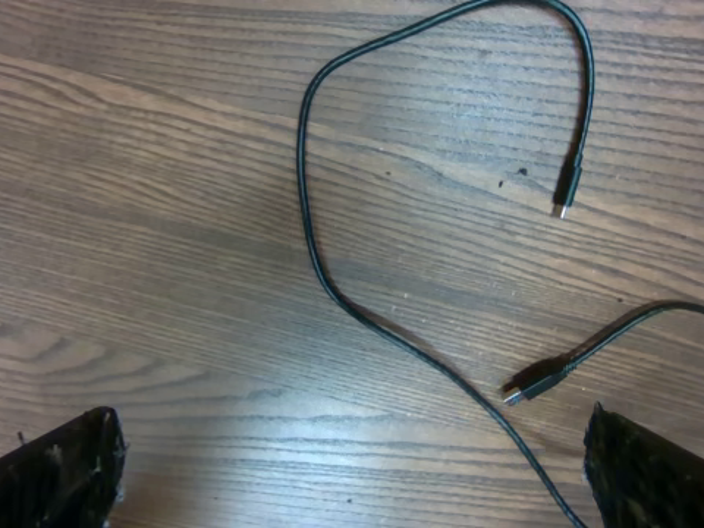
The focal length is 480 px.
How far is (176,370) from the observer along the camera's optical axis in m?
0.31

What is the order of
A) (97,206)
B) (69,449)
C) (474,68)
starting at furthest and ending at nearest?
(97,206) → (474,68) → (69,449)

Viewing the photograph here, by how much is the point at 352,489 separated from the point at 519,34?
30.0cm

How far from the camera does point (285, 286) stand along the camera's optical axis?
0.29 m

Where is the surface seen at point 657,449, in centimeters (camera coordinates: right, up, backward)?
(4.8, -2.9, -7.3)

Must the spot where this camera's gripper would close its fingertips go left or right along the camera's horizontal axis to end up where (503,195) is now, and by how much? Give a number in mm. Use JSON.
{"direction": "right", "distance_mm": 87}

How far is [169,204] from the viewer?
0.935 feet

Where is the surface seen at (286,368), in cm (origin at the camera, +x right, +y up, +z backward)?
(-4.2, -6.7, -30.5)

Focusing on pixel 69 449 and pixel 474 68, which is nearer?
pixel 69 449

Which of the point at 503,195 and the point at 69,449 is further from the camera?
the point at 503,195

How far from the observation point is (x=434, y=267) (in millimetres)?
286

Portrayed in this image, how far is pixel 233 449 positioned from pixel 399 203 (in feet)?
0.65

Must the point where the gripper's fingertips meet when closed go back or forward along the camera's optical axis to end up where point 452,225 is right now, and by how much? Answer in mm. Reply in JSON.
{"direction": "forward", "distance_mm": 185}

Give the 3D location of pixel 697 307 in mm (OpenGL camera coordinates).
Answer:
(210, -26, -283)

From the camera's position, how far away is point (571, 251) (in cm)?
28.0

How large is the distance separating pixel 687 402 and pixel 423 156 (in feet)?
0.76

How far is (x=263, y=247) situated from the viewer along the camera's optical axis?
0.29m

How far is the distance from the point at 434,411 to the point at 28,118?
0.30 meters

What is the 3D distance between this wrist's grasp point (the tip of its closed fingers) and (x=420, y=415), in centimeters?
22.7

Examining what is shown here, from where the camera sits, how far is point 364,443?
0.32m

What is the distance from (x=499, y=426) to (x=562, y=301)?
0.09 m

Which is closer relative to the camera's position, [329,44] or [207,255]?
[329,44]

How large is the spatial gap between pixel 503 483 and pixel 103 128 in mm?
337

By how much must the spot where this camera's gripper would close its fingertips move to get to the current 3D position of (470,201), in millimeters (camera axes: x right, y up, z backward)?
(68, 70, -181)

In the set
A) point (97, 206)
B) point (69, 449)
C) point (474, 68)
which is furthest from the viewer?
point (97, 206)

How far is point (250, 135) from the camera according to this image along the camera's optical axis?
27.4 cm

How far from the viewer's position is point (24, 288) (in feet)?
0.99
